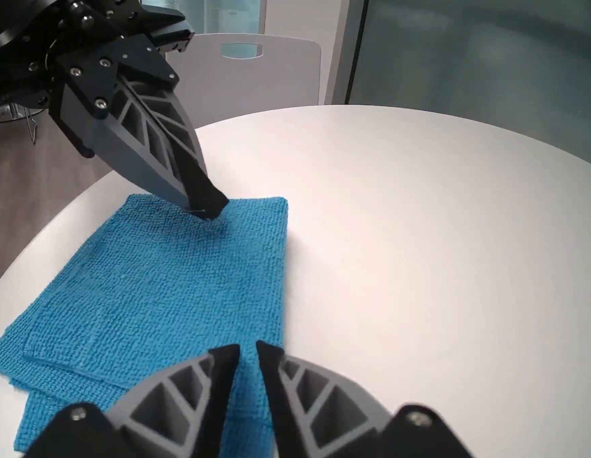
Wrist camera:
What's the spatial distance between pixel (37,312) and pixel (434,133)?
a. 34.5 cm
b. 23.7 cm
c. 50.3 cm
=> c
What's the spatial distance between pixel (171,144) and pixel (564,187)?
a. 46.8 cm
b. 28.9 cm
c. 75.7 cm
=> a
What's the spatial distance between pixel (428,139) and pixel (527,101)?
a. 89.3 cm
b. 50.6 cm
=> b
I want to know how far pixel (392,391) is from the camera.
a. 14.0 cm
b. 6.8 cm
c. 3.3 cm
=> a
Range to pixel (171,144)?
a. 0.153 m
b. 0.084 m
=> a
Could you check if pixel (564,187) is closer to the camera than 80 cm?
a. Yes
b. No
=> a
